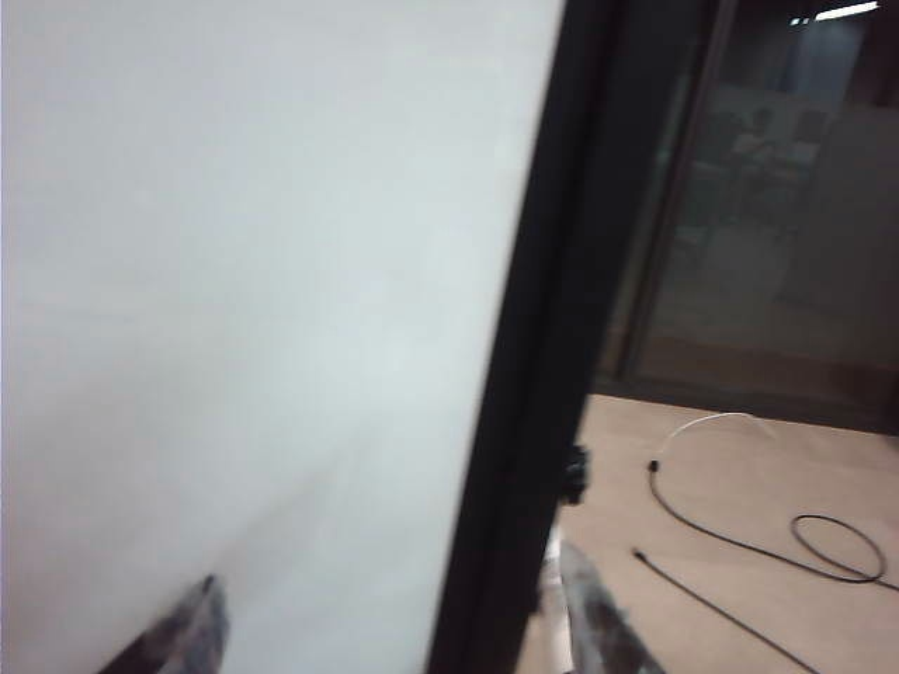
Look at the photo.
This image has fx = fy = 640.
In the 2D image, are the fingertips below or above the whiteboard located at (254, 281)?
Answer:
The fingertips appear below the whiteboard located at (254, 281) in the 2D image.
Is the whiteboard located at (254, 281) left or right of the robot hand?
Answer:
I'm going with left.
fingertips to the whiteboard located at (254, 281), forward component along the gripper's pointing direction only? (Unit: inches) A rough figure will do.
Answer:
Around 5 in forward.
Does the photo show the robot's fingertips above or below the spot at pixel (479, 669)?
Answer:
The robot's fingertips appear above the spot at pixel (479, 669) in the photo.
